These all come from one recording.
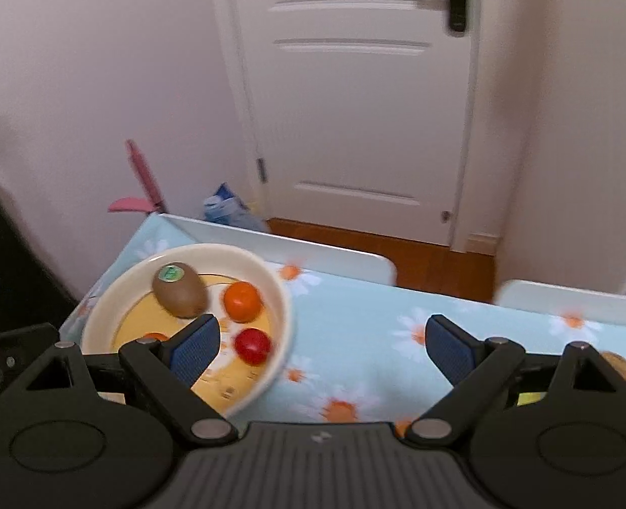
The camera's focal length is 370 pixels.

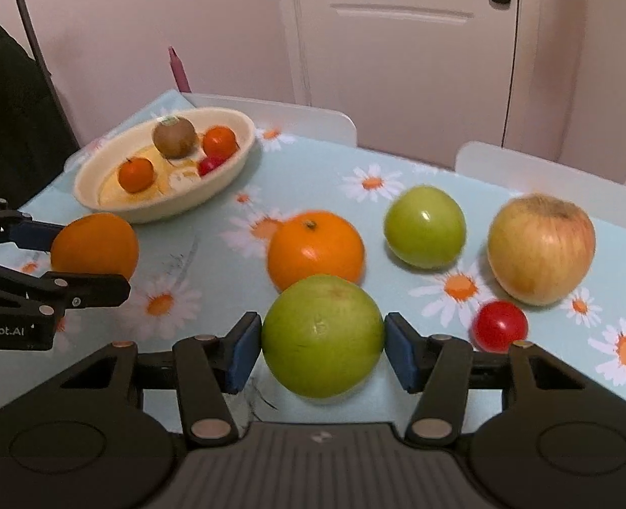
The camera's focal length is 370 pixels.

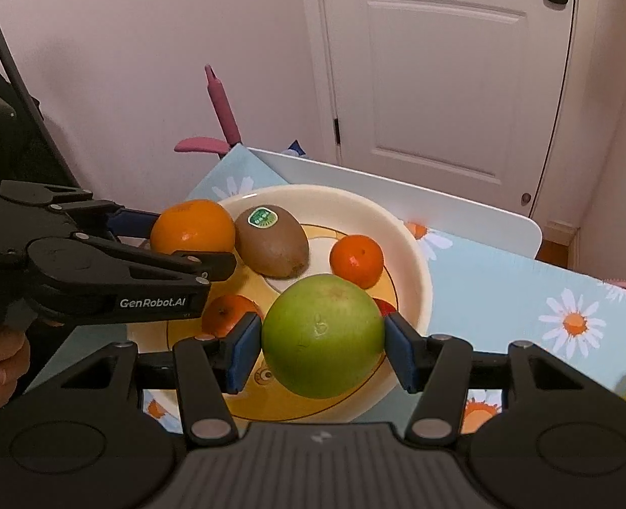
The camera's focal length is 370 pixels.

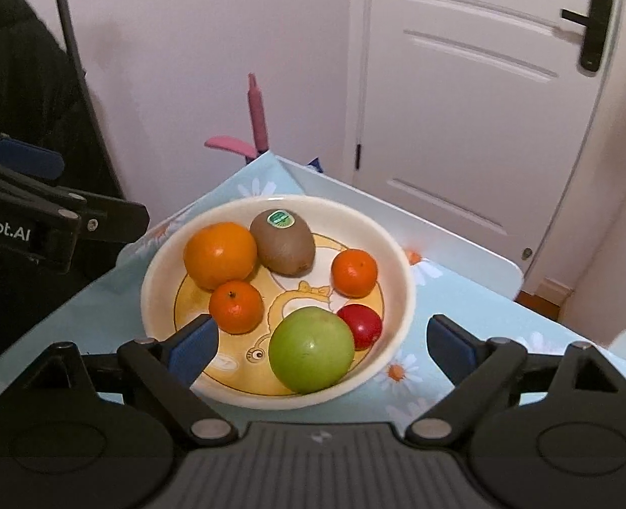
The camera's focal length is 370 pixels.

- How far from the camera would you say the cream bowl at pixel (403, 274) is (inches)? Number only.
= 10.9
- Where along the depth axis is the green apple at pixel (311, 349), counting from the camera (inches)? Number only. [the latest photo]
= 8.4
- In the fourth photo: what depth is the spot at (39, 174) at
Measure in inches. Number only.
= 6.9
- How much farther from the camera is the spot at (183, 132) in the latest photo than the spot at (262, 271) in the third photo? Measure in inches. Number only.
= 21.5
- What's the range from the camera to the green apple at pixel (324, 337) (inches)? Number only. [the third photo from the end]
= 4.9
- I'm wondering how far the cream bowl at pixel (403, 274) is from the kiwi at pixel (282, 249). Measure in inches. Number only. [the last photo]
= 3.7
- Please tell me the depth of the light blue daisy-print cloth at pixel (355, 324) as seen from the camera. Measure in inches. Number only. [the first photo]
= 13.3
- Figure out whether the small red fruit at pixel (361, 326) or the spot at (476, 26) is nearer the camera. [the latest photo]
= small red fruit at pixel (361, 326)
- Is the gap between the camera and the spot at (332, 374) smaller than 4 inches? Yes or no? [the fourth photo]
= no
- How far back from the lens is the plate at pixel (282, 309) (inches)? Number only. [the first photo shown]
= 12.6
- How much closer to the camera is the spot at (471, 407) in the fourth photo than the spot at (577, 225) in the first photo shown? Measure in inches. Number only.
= 18.6
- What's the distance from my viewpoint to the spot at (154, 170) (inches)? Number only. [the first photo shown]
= 39.6
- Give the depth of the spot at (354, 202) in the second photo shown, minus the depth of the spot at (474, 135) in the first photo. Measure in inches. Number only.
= -29.8
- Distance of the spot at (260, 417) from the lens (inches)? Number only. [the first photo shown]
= 11.0
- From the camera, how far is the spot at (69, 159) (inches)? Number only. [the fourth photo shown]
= 18.6
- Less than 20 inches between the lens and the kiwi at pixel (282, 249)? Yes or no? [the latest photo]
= yes
